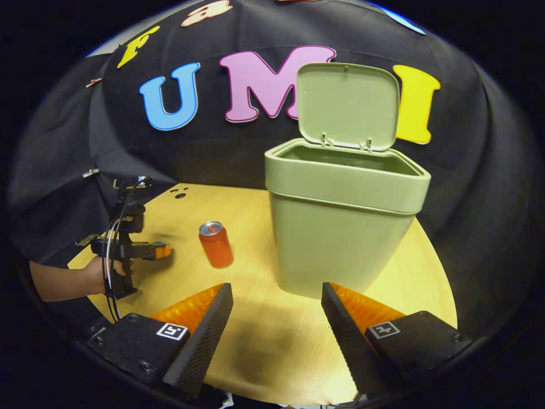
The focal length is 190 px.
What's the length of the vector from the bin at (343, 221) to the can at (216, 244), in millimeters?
272 millimeters
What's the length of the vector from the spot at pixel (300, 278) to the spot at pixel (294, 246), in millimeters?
85 millimeters
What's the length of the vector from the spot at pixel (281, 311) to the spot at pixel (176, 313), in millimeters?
267 millimeters
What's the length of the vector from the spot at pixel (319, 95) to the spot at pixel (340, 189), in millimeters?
235 millimeters
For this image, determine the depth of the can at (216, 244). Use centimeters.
36.2 centimeters
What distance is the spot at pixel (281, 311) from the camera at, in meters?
0.290 meters
